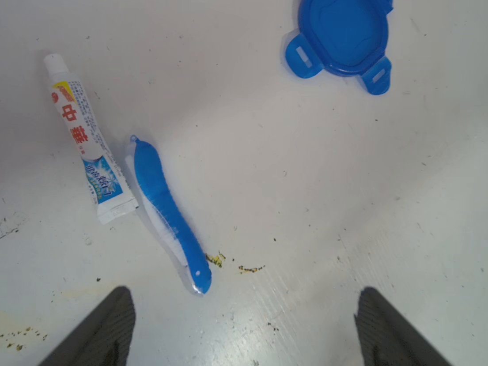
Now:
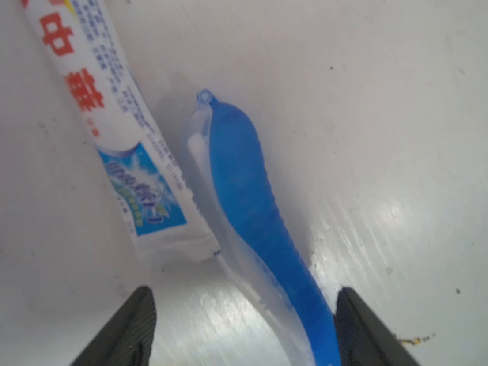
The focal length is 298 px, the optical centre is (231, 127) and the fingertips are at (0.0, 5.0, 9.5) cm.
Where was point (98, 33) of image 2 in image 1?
[86, 112]
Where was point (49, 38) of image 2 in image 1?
[65, 114]
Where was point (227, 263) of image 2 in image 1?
[142, 213]
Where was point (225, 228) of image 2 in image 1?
[141, 196]
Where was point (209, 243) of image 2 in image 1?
[133, 203]
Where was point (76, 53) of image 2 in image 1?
[77, 119]
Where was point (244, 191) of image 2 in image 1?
[151, 180]
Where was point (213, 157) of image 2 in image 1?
[136, 164]
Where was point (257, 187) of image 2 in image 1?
[158, 179]
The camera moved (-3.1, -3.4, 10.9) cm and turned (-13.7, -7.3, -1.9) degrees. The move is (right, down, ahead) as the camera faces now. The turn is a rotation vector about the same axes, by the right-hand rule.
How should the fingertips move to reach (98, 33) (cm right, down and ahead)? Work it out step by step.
In image 1: (86, 112)
Lens distortion: small, but non-square pixels can throw off triangulation
Estimated depth ≈ 8.0 cm
Right of the camera = (x - centre x) * depth / focal length = (98 - 231) * 8.0 / 298 = -3.6 cm
Down from the camera = (y - centre y) * depth / focal length = (33 - 127) * 8.0 / 298 = -2.5 cm
From the fingertips = (right, down, depth) - fingertips = (-3.6, -2.5, 8.0) - (0.0, 5.0, 9.5) = (-3.6, -7.5, -1.5) cm
Between the fingers? no
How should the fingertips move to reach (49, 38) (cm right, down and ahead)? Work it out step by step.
In image 1: (65, 114)
Lens distortion: small
With the camera's turn undone = (65, 114) rotated by (13.7, 7.3, 1.9) degrees = (108, 39)
Disparity in x = 108 - 49 = 59 px
Pixels from centre = 108 - 231 = -123 px
Depth = (focal length * move right - pixels from centre * move ahead) / disparity = (298 * (-3.1) - (-123) * 10.9) / 59 = (-923.8 - (-1340.7)) / 59 = 416.9 / 59 = 7.1 cm
Right of the camera = (x - centre x) * depth / focal length = (49 - 231) * 7.1 / 298 = -4.3 cm
Down from the camera = (y - centre y) * depth / focal length = (38 - 127) * 7.1 / 298 = -2.1 cm
From the fingertips = (right, down, depth) - fingertips = (-4.3, -2.1, 7.1) - (0.0, 5.0, 9.5) = (-4.3, -7.1, -2.4) cm
Between the fingers? no
